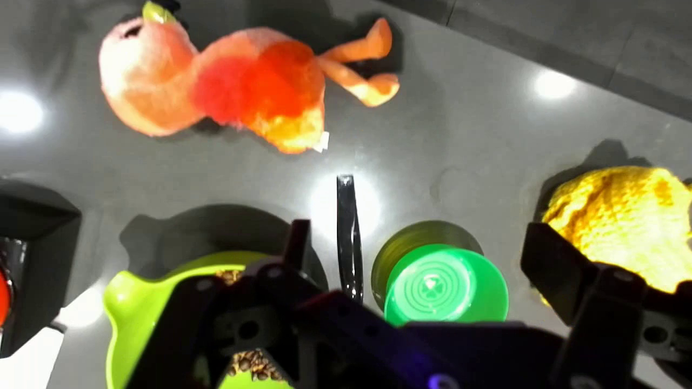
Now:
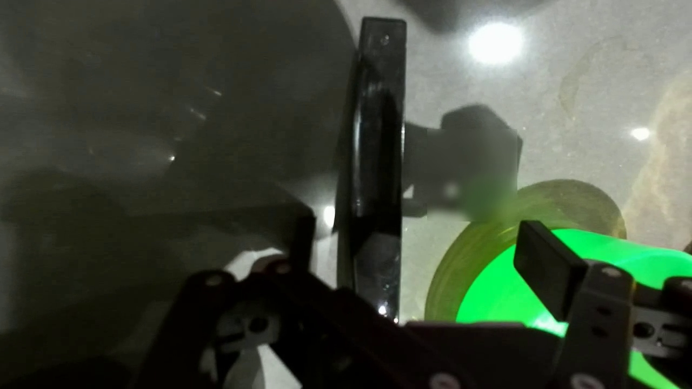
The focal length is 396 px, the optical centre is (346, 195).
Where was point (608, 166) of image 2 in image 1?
[468, 221]
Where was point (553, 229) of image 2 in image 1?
[445, 253]
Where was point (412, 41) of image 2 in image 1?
[357, 181]
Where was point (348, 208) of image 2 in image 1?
[339, 246]
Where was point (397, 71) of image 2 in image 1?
[352, 193]
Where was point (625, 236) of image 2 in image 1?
[491, 255]
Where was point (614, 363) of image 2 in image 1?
on the gripper
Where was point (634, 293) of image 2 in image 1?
on the gripper
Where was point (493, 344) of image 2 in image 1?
on the gripper
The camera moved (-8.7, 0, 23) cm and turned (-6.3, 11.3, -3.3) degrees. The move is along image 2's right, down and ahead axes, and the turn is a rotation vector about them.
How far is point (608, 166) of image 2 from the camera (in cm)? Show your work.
In image 1: (468, 221)
Lens distortion: small
With the camera's turn undone = (468, 221) rotated by (6.3, -11.3, 3.3) degrees = (386, 182)
Disparity in x = 386 - 608 = -222 px
Pixels from centre = 386 - 346 = 40 px
Depth = (focal length * move right - pixels from centre * move ahead) / disparity = (396 * (-8.7) - 40 * 23) / (-222) = (-3445.2 - 920) / (-222) = -4365.2 / (-222) = 19.7 cm
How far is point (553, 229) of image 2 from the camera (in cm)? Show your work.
In image 1: (445, 253)
Lens distortion: small
With the camera's turn undone = (445, 253) rotated by (6.3, -11.3, 3.3) degrees = (362, 211)
Disparity in x = 362 - 553 = -191 px
Pixels from centre = 362 - 346 = 16 px
Depth = (focal length * move right - pixels from centre * move ahead) / disparity = (396 * (-8.7) - 16 * 23) / (-191) = (-3445.2 - 368) / (-191) = -3813.2 / (-191) = 20.0 cm
